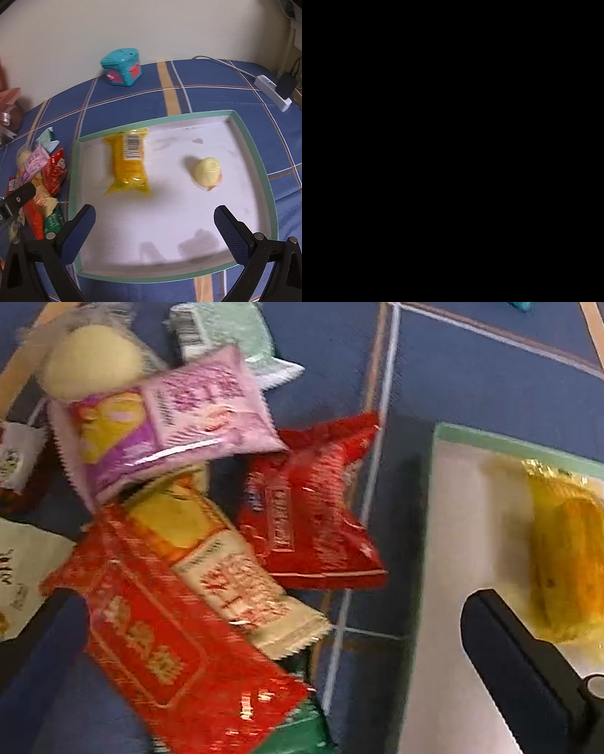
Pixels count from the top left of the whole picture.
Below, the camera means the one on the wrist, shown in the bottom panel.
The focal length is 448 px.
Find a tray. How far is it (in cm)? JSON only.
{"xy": [577, 466], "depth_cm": 21.7}
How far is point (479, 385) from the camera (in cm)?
26.9
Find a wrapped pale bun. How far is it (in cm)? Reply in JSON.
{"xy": [90, 360], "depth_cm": 21.5}
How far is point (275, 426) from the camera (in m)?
0.246
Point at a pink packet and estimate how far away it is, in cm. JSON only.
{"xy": [173, 418], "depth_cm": 19.3}
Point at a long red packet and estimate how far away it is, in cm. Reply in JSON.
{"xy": [173, 642], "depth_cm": 15.3}
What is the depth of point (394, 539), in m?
0.221
